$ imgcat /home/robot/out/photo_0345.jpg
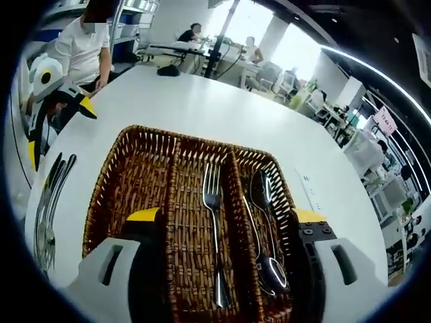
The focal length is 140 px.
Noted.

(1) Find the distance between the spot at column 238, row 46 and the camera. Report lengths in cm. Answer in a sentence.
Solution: The camera is 210.5 centimetres from the spot at column 238, row 46.
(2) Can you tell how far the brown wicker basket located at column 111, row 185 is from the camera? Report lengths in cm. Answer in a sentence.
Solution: It's about 13.6 centimetres away.
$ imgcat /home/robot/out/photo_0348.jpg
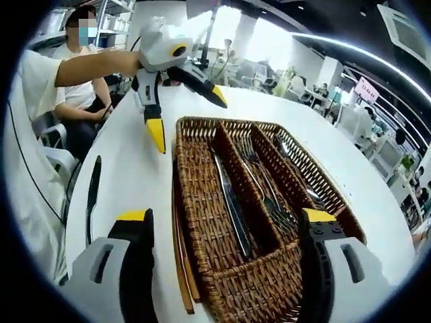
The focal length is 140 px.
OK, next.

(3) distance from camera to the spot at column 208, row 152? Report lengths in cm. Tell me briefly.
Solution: 27.2 centimetres, roughly.
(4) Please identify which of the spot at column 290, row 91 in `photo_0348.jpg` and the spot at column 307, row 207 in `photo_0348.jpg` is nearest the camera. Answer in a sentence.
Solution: That's the spot at column 307, row 207 in `photo_0348.jpg`.
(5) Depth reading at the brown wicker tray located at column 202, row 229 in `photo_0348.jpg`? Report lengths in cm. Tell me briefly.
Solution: Around 15.7 centimetres.
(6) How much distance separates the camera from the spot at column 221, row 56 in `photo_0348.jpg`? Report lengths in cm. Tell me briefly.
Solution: 205.5 centimetres.
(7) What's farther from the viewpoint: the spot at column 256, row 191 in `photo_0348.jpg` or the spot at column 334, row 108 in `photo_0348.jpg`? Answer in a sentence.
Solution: The spot at column 334, row 108 in `photo_0348.jpg` lies farther out.
